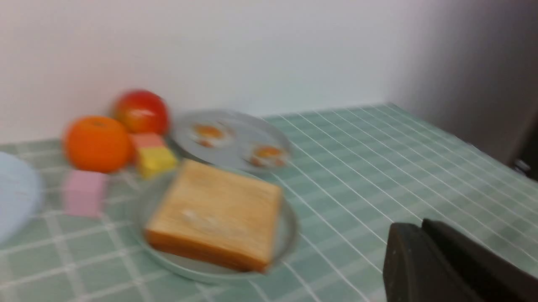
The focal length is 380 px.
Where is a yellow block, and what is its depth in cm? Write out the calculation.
Position in the image: (157, 162)
Endpoints: (138, 166), (171, 152)
Size in pixels = sqrt((171 - 138)^2 + (166 - 152)^2) = 36 px
True size: about 4.2 cm
Depth = focal length * true size / size in pixels = 380 * 4.2 / 36 = 44.3 cm
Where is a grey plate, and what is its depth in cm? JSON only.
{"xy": [199, 271], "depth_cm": 36.1}
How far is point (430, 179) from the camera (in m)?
0.680
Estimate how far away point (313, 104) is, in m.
0.821
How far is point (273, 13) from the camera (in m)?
0.634
